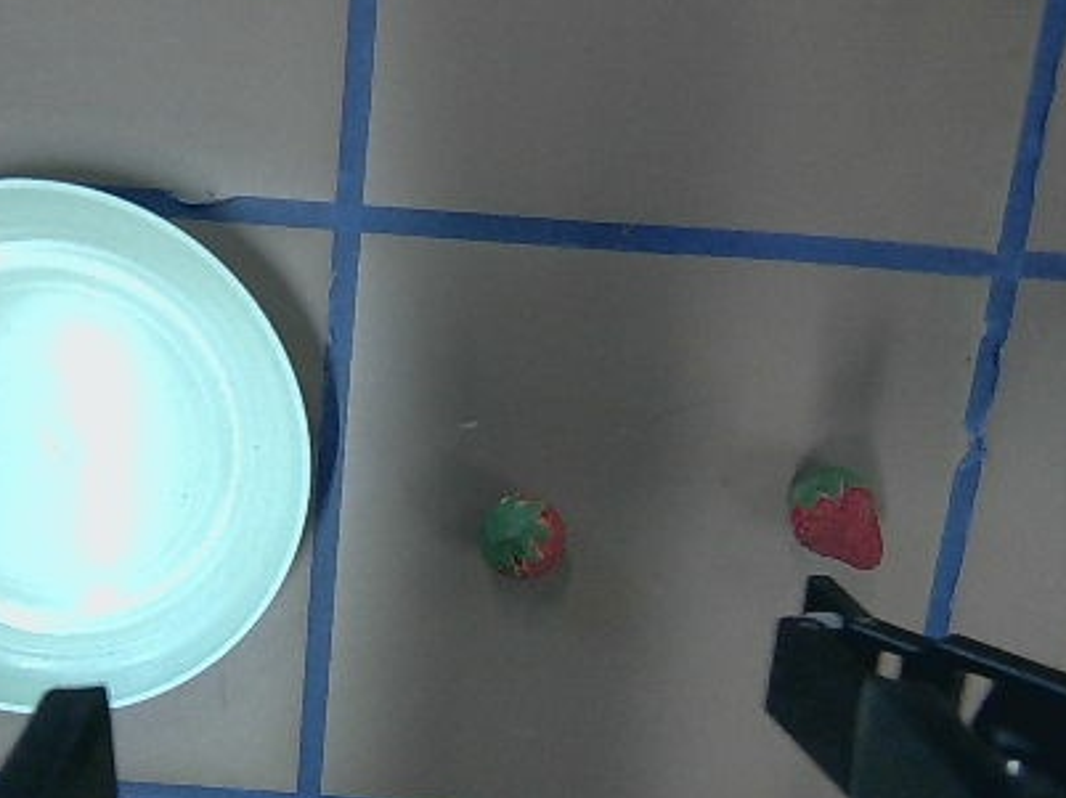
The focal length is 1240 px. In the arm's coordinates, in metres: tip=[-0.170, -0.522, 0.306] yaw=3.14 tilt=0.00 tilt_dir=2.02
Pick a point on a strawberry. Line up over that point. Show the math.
Strawberry: pixel (833, 515)
Going straight down, the gripper lands at: (441, 352)
Gap right in the picture: about 0.137 m
Gap up in the picture: about -0.057 m
Picture right, in the arm's axes = (cos(yaw), sin(yaw)) = (cos(3.14), sin(3.14)) = (-1.000, 0.002)
Picture up, in the arm's axes = (-sin(yaw), cos(yaw)) = (-0.002, -1.000)
Move = gap right * picture right + gap up * picture up = 0.137 * (-1.000, 0.002) + (-0.057) * (-0.002, -1.000) = (-0.137, 0.057) m
Target = tip + move = (-0.170, -0.522) + (-0.137, 0.057) = (-0.307, -0.465) m
Length of the move = sqrt((-0.137)^2 + 0.057^2) = 0.148 m
Lined up before moving (within 0.02 m)? 0.148 >= 0.02, so no
